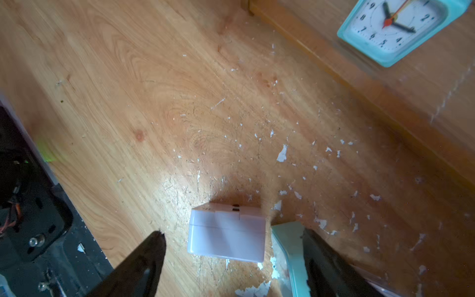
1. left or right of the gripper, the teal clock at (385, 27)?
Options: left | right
right
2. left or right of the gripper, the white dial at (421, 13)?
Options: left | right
right
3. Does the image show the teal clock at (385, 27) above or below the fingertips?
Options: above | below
above
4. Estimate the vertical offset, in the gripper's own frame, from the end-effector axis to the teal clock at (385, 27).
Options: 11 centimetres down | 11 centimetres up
11 centimetres up
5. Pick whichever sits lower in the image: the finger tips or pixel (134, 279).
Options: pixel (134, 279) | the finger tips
pixel (134, 279)
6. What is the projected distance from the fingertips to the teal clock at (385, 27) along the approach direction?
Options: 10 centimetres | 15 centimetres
10 centimetres
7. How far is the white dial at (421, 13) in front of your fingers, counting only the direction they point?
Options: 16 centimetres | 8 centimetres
8 centimetres
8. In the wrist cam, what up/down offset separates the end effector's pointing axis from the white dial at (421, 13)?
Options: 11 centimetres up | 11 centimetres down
11 centimetres up
